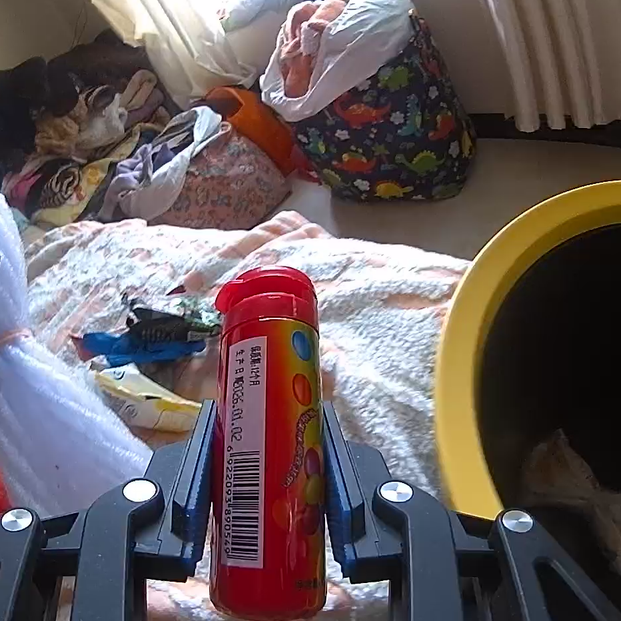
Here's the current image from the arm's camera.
need width of the red candy tube
Report lengths in cm. Roughly is fine.
3 centimeters
How far does the yellow-rimmed bin at pixel (462, 381) sit from the red candy tube at pixel (270, 408)? Report lengths in cm. Roughly is fine.
10 centimeters
I'm trying to tell which is farther from the camera, the yellow-rimmed bin or the red candy tube.
the yellow-rimmed bin
